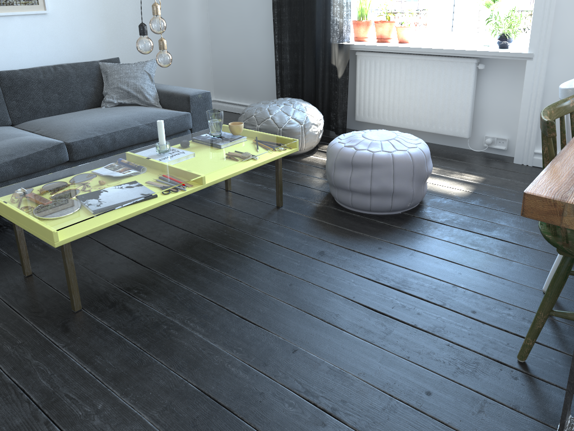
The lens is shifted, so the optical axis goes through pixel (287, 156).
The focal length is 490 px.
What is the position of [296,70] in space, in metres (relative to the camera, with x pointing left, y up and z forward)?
(-0.08, 0.76, 4.38)

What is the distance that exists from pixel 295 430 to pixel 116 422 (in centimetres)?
52

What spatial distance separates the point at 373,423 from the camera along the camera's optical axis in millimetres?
1409

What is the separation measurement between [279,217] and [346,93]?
5.67ft

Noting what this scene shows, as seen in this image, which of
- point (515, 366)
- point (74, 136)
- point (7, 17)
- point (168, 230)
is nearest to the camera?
point (515, 366)

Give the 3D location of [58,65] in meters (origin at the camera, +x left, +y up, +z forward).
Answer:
(1.68, 0.67, 3.64)

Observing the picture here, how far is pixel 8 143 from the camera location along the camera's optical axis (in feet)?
9.35

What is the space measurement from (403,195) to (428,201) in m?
0.30

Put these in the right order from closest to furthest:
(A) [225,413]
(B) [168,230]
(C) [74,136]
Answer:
(A) [225,413] < (B) [168,230] < (C) [74,136]

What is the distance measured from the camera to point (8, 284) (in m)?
2.14

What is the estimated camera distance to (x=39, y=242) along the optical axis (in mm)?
2500

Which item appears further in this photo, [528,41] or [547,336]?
[528,41]

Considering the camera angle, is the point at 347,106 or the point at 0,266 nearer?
the point at 0,266

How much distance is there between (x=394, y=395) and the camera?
1505 mm

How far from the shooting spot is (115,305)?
77.9 inches

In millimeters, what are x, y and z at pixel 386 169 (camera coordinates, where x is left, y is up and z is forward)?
(-528, -67, 2618)

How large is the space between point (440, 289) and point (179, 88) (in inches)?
102

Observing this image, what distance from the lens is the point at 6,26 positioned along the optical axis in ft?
11.9

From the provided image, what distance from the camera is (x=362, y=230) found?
2565mm

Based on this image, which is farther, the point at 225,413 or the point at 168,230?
the point at 168,230

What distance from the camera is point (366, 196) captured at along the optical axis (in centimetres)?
269

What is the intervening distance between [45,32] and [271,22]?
1913mm

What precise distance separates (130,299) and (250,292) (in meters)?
0.49
